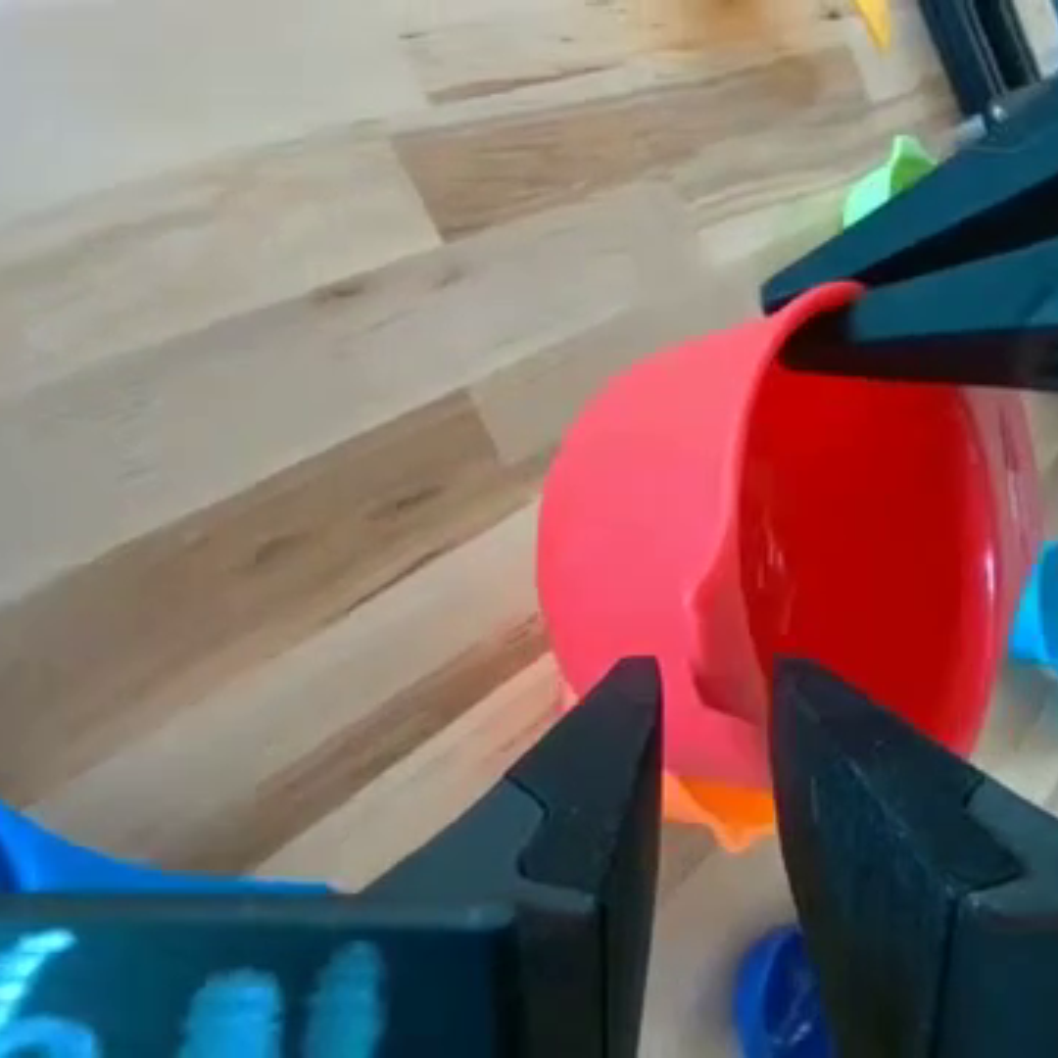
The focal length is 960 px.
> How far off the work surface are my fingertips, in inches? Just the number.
7.2
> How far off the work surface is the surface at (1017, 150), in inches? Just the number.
8.1
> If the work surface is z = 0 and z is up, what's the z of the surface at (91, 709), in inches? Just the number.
0.0
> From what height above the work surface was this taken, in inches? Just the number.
10.4
